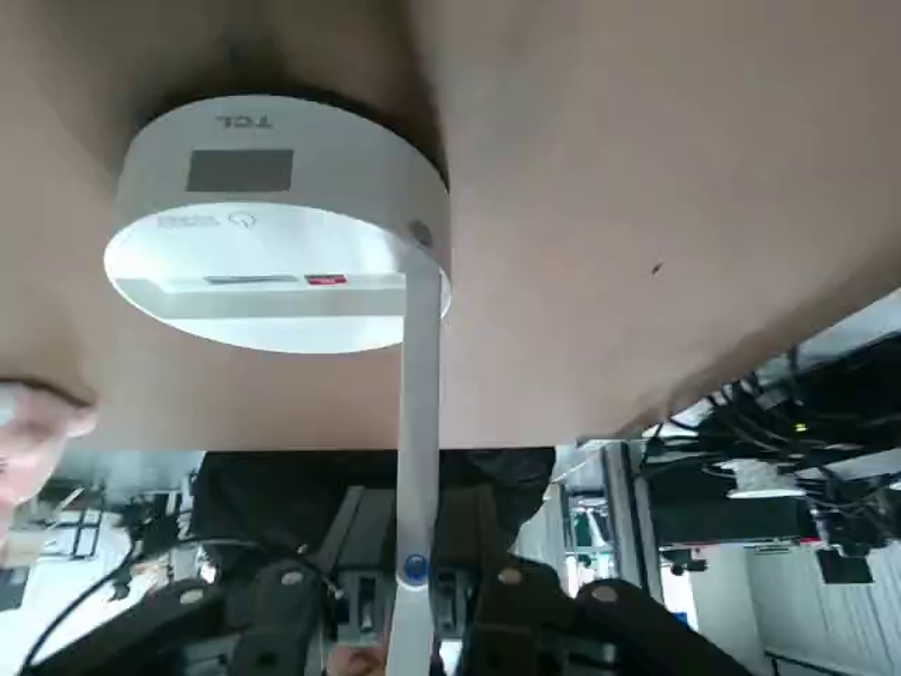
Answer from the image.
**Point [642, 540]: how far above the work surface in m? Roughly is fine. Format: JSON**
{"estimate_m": 0.12}

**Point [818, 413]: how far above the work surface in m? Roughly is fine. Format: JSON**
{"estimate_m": 0.03}

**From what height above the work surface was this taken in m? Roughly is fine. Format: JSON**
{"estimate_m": 0.13}

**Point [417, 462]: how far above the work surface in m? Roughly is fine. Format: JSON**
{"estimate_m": 0.11}

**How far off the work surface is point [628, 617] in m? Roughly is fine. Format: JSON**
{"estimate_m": 0.14}

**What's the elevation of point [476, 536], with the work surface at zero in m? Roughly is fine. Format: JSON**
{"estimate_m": 0.13}

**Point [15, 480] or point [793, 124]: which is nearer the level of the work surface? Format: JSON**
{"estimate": "point [793, 124]"}

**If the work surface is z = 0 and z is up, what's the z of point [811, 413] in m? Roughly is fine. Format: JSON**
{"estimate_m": 0.03}

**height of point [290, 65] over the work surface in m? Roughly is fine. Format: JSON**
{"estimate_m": 0.00}

